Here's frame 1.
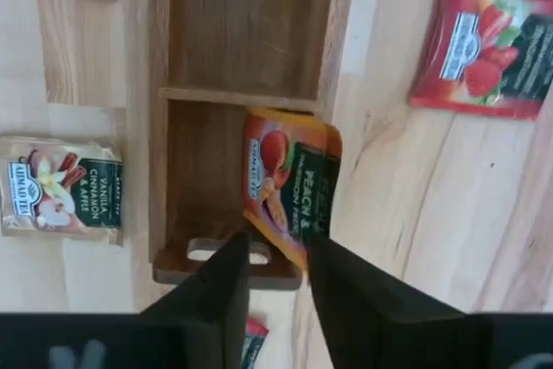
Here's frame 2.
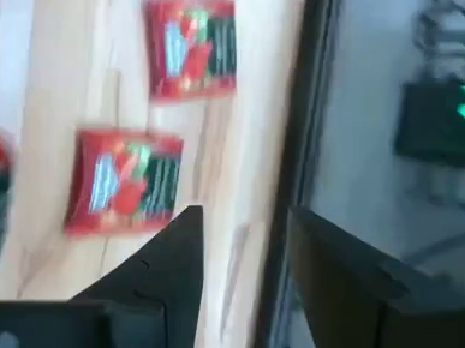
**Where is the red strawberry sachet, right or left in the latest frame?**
left

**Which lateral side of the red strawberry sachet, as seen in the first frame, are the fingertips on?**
left

